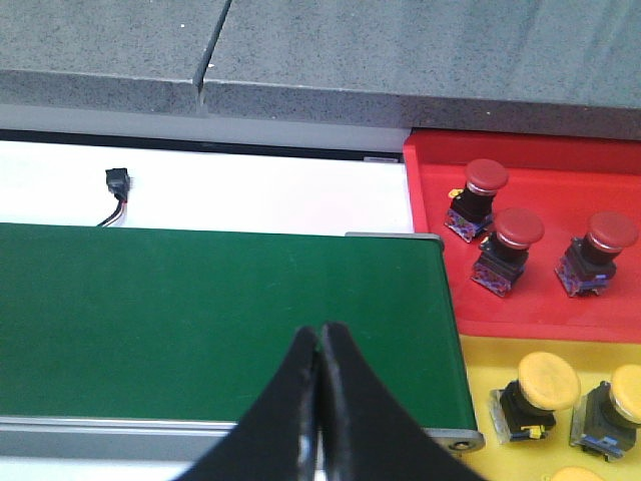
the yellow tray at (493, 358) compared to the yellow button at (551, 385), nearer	The yellow button
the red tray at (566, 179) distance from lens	54.4 cm
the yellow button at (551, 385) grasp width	3.7 cm
